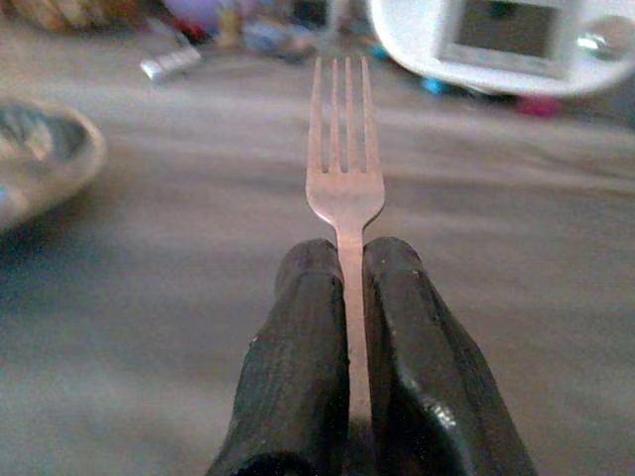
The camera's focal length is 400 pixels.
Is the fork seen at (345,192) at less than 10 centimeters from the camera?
no
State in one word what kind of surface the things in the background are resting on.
Table
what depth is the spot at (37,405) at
About 11.4 centimeters.
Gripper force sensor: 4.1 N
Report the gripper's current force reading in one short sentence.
The gripper force reading is 4.1 N.
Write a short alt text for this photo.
Fork held between dark gripper fingers
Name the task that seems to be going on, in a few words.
Picking up or moving a utensil
